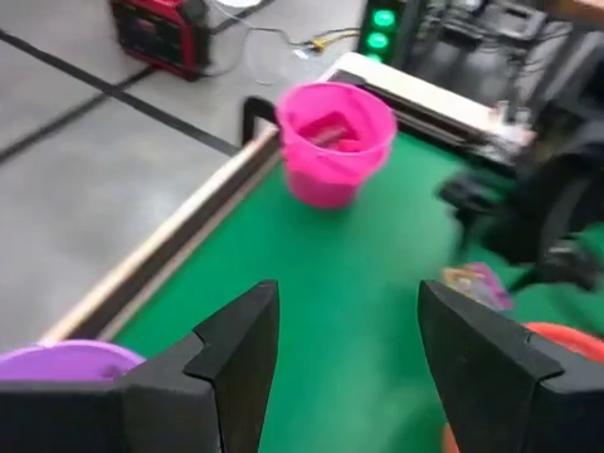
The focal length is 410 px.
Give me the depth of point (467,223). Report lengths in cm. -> Approx. 44.0 cm
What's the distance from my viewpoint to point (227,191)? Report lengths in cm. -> Approx. 55.8 cm
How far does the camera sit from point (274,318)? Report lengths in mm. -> Approx. 97 mm
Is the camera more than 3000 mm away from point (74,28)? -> No
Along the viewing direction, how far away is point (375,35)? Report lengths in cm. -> Approx. 205.1 cm
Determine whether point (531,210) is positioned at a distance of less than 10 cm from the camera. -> No
